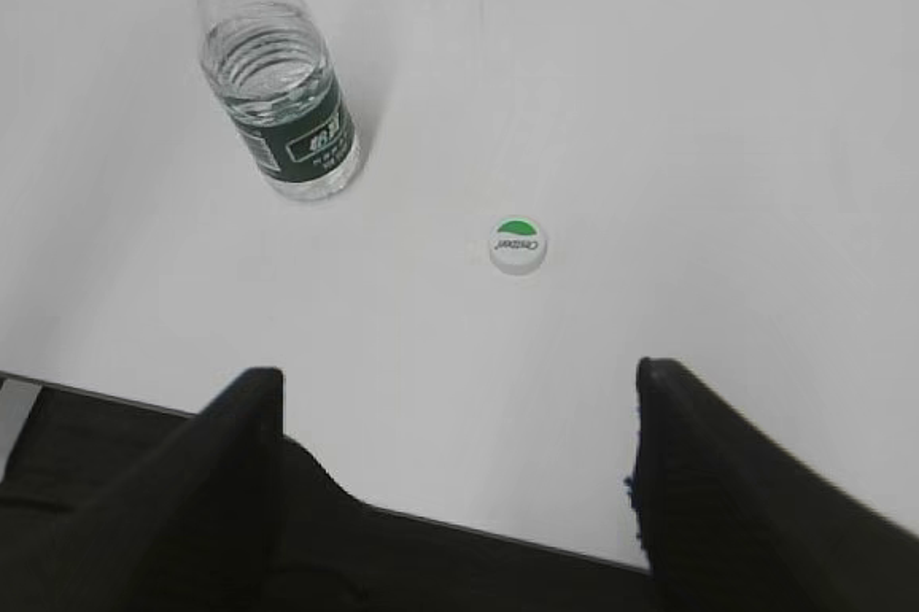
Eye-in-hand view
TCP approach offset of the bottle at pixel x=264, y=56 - 26.5cm
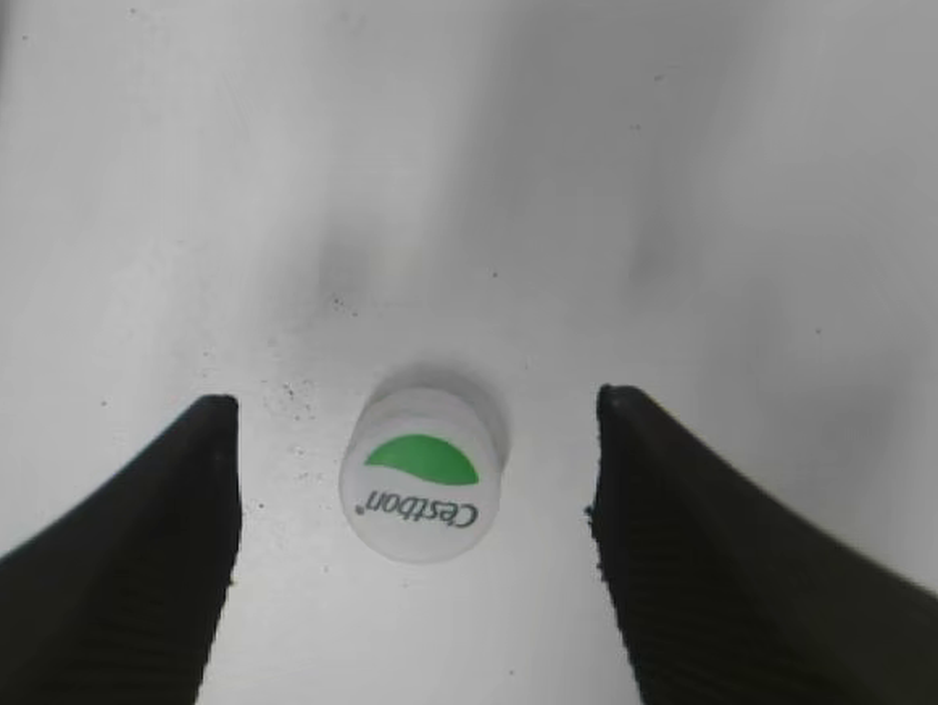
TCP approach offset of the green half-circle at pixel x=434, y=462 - 2.0cm
